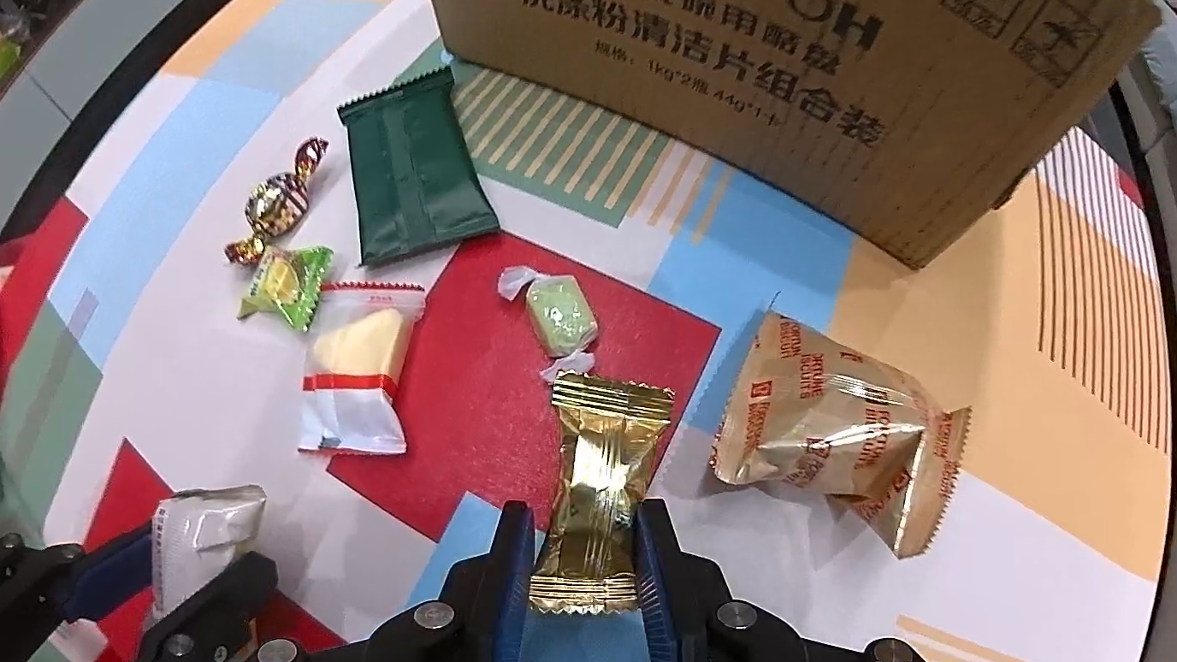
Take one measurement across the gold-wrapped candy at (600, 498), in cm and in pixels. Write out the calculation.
Actual size ~ 5.8 cm
Edge pixels: (588, 616), (614, 380)
Apparent size = sqrt((614 - 588)**2 + (616 - 380)**2) = 237 px
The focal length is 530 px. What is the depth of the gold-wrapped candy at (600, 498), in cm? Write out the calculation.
Depth = focal length * actual size / apparent size = 530 * 5.8 / 237 = 13.0 cm
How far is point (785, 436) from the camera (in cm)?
13.3
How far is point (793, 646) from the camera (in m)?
0.07
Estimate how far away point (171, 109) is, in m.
0.23
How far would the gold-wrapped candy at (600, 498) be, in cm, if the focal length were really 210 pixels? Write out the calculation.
Depth = focal length * actual size / apparent size = 210 * 5.8 / 237 = 5.1 cm
